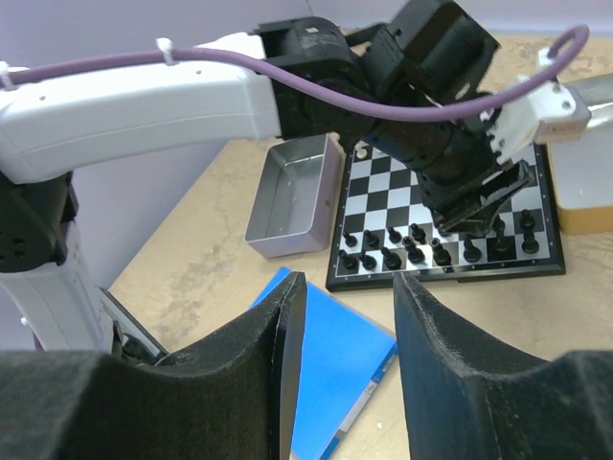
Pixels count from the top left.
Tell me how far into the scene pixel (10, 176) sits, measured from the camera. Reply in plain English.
0.282 meters or so.
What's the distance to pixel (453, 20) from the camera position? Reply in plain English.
It's 0.271 meters away.
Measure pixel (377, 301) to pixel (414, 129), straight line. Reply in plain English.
About 0.252 meters apart.
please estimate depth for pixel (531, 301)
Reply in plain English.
I'd estimate 0.413 meters.
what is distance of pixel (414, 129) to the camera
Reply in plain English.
Somewhere near 0.316 meters.
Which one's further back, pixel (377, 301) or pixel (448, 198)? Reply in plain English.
Pixel (377, 301) is the more distant one.
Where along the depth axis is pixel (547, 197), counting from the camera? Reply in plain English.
0.446 meters, roughly.
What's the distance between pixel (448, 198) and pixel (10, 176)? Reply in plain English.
Looks like 0.327 meters.
